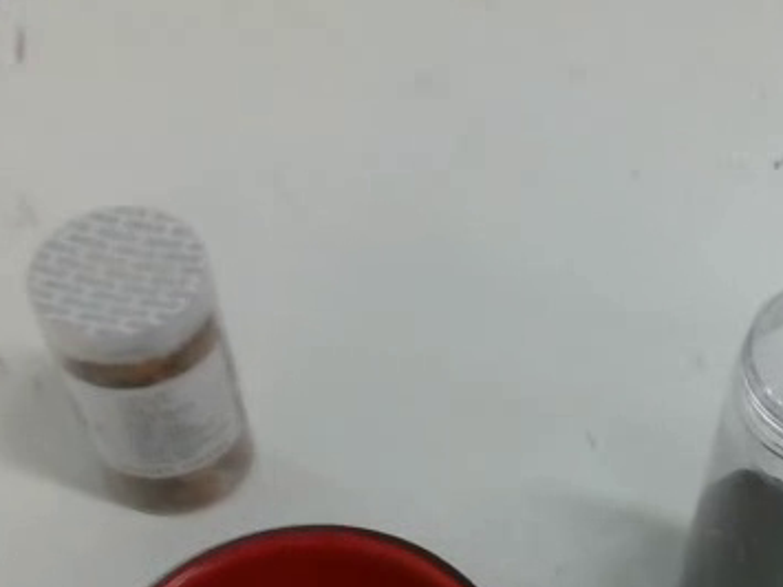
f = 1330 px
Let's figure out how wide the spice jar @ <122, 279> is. 60 millimeters.
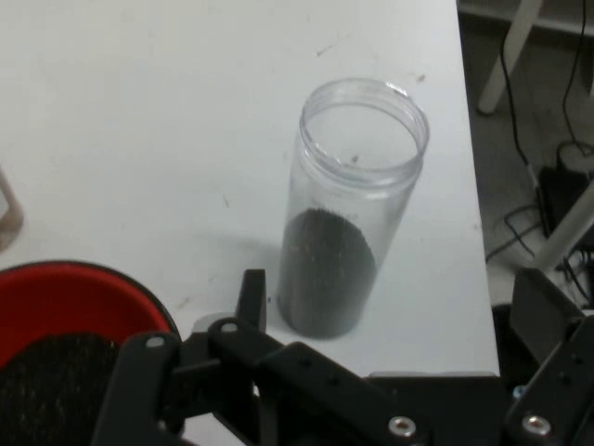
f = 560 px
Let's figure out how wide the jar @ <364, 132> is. 60 millimeters.
